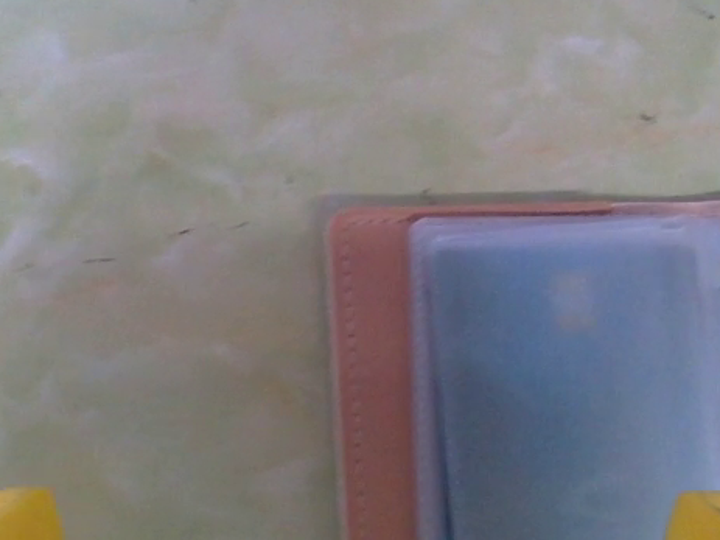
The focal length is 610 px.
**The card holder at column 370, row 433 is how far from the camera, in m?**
0.119 m

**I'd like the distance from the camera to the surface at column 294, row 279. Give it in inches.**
4.9 in

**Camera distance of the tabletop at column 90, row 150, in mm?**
123 mm

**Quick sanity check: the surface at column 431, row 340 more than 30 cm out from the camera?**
No

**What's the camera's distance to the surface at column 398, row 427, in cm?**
11.8 cm

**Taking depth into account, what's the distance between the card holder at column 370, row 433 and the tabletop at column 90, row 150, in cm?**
8.0 cm

